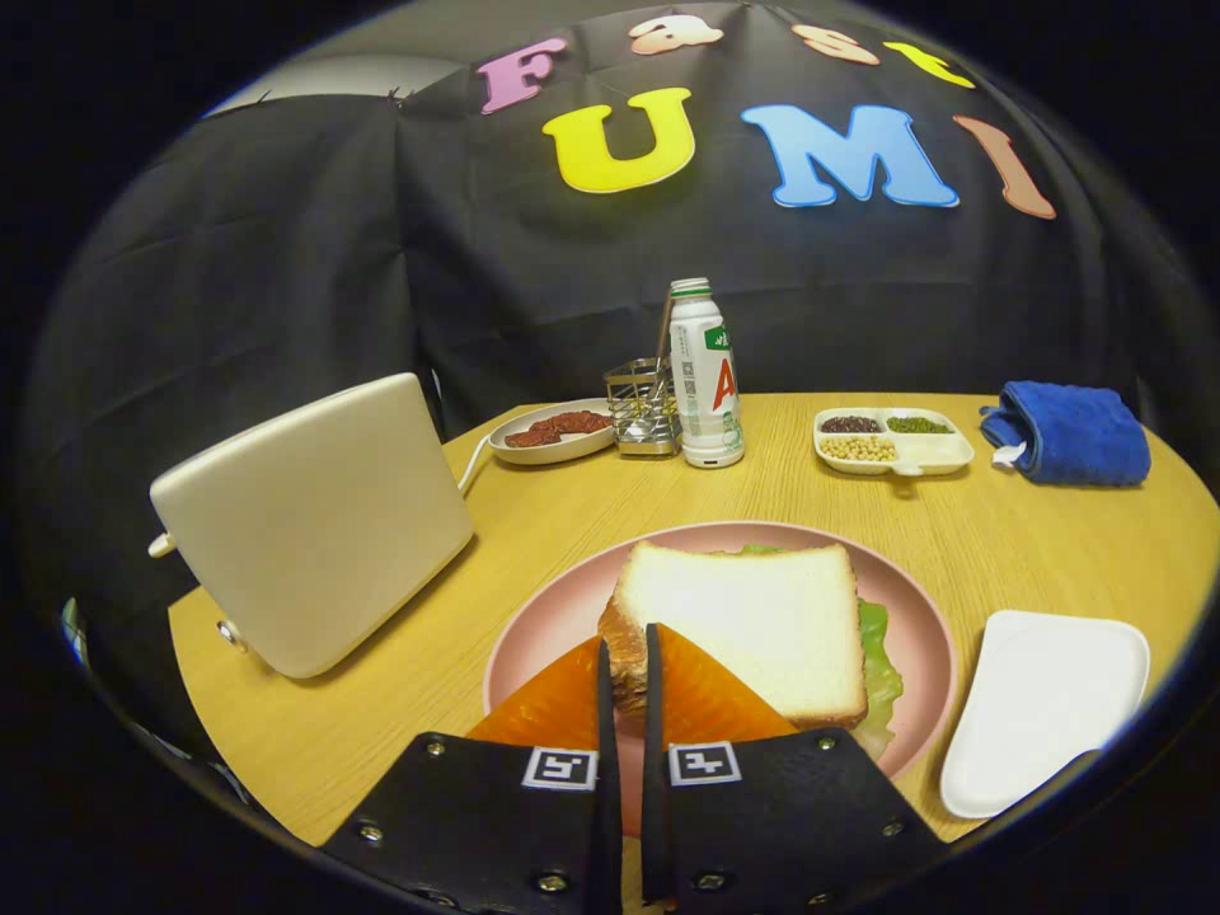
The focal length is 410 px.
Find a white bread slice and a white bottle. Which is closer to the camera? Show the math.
White bread slice: at (749, 623), depth ~ 13.9 cm
White bottle: at (705, 375), depth ~ 35.4 cm
Comparison: 13.9 < 35.4
Closer to the camera: white bread slice
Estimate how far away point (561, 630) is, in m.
0.20
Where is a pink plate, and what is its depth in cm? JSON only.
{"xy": [545, 623], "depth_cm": 19.6}
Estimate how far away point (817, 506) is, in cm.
29.2
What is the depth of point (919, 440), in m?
0.32
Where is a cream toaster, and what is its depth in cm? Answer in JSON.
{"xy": [317, 521], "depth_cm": 18.1}
